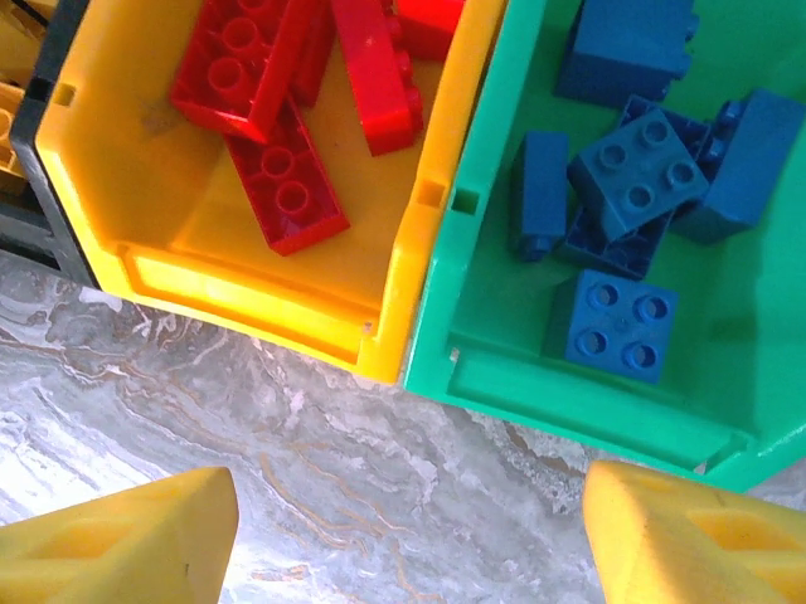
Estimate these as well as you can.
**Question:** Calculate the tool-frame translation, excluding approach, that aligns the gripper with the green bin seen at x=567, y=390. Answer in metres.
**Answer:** Right 0.051 metres, then down 0.021 metres.

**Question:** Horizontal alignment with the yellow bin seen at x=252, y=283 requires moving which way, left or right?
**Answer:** Left.

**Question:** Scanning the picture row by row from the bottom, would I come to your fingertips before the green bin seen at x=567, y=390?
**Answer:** Yes.

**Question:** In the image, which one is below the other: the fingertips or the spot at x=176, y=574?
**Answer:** The spot at x=176, y=574.

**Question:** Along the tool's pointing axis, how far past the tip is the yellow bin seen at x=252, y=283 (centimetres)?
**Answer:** Roughly 8.8 centimetres.

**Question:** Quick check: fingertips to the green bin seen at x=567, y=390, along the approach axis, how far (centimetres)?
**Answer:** Roughly 6.1 centimetres.

